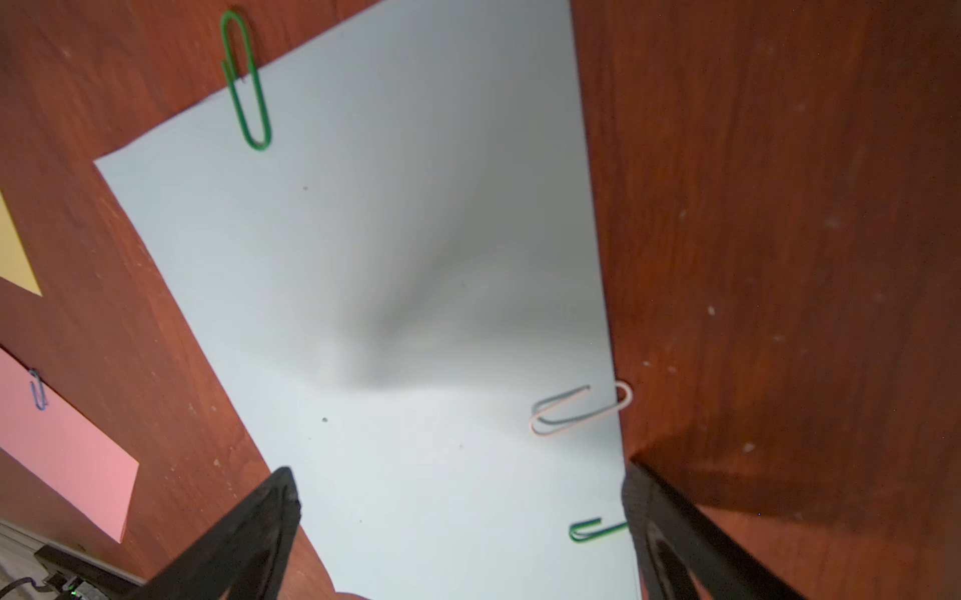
(1) How big is the gap between the gripper tips and the blue sheet at 416,311?
Solution: Around 48 millimetres
(2) Does the pink sheet at 62,446 lie closer than 600 millimetres to the tips of the claw? Write 1 for yes and 0 for no.
Solution: 1
(3) From the fingertips, how far forward (along the gripper axis) is the green paperclip at 248,83?
Solution: Around 34 millimetres
(4) How do I get my jaws over to the silver paperclip at 580,410? Need all three directions.
Solution: 31 millimetres right; 20 millimetres up; 7 millimetres forward
(5) How far to the left or right of where the gripper is pointing is the green paperclip at 248,83?
Solution: 55 millimetres left
(6) how far is the green paperclip at 248,83 off the gripper line vertically in the hand cam
Solution: 94 millimetres up
